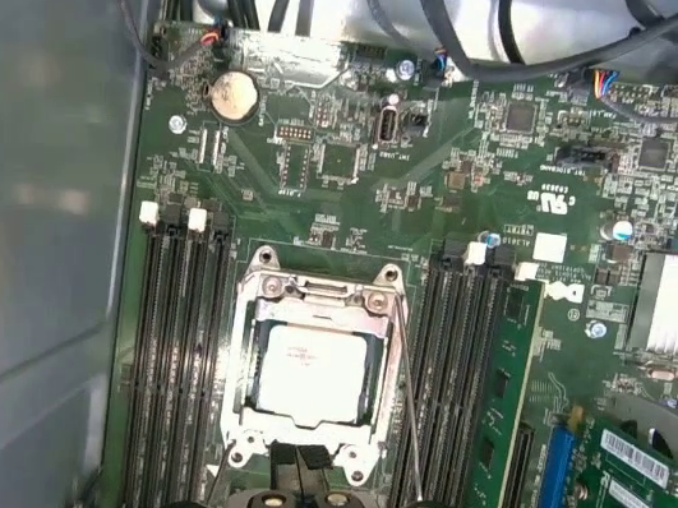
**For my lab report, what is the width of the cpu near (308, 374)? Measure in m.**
Around 0.046 m across.

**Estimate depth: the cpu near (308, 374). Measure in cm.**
Roughly 22.2 cm.

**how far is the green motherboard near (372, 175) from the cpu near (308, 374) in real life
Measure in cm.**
Roughly 9.2 cm.

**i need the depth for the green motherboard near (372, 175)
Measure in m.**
Looks like 0.222 m.

